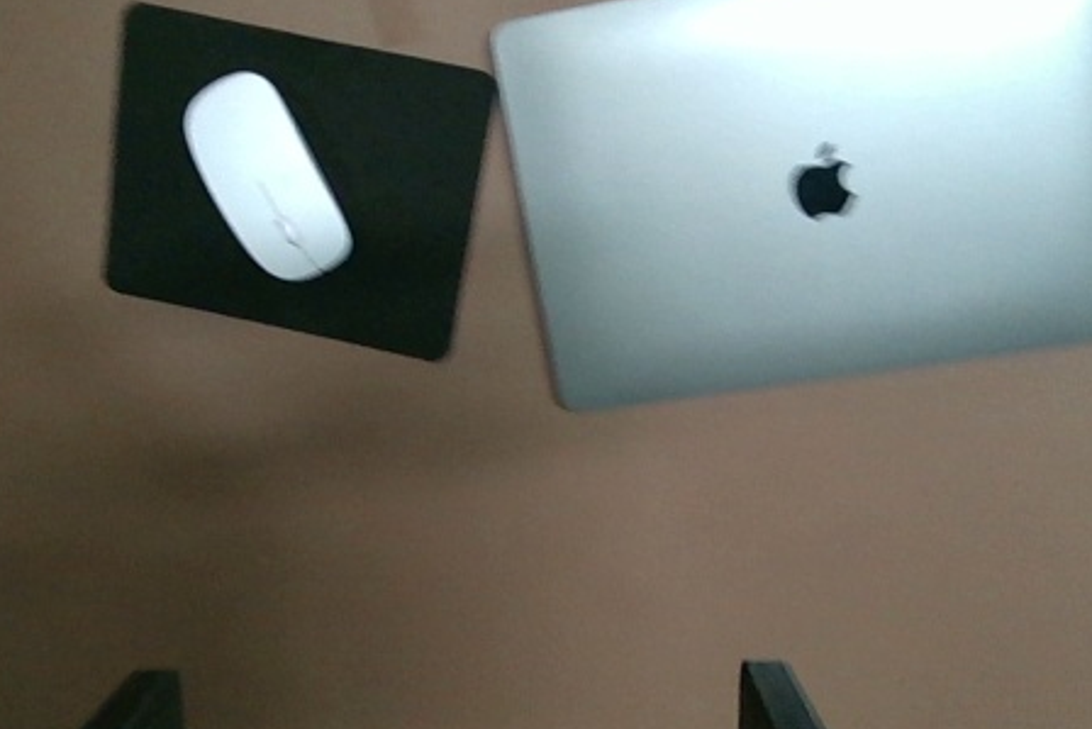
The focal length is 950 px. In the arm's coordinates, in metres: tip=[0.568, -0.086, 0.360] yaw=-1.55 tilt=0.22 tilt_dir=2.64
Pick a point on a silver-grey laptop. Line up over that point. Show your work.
Silver-grey laptop: pixel (856, 162)
Where the gripper would land: (582, 261)
Error right in the image ≈ 0.138 m
Error up in the image ≈ 0.052 m
Image right, in the arm's axes = (cos(yaw), sin(yaw)) = (cos(-1.55), sin(-1.55)) = (0.021, -1.000)
Image up, in the arm's axes = (-sin(yaw), cos(yaw)) = (1.000, 0.021)
Move = error right * image right + error up * image up = 0.138 * (0.021, -1.000) + 0.052 * (1.000, 0.021) = (0.055, -0.137) m
New position = tip + move = (0.568, -0.086) + (0.055, -0.137) = (0.623, -0.223) m
Distance to move = sqrt(0.055^2 + (-0.137)^2) = 0.148 m
Already lined up (within 0.02 m)? 0.148 >= 0.02, so no
